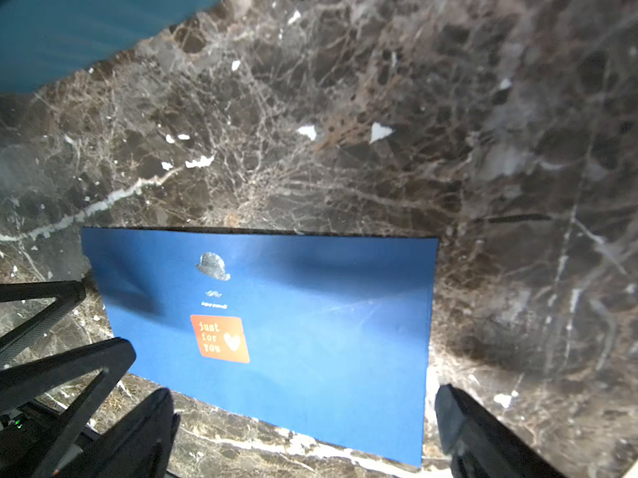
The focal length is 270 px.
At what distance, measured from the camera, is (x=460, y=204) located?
0.324 feet

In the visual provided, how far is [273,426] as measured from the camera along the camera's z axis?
0.162m

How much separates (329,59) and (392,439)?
16.3 centimetres

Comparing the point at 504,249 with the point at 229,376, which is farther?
the point at 229,376

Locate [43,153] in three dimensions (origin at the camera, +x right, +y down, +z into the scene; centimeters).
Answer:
(-18.2, -5.2, 16.8)

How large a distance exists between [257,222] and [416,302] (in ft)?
0.257

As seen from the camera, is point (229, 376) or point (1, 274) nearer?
point (229, 376)

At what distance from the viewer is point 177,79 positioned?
12.2 centimetres

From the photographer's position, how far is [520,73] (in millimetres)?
85

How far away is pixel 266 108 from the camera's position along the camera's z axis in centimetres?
11.2

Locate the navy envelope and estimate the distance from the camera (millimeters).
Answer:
(298,310), 133 millimeters

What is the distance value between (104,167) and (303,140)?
0.419 feet

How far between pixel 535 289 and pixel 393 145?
6.9 cm

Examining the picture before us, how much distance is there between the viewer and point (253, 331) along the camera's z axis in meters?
0.147

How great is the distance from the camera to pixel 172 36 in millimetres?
118

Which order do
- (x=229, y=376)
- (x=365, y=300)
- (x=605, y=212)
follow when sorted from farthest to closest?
(x=229, y=376) > (x=365, y=300) > (x=605, y=212)

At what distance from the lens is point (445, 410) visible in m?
0.091

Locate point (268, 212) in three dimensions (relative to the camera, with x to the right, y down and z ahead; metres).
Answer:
(-0.024, -0.012, 0.125)
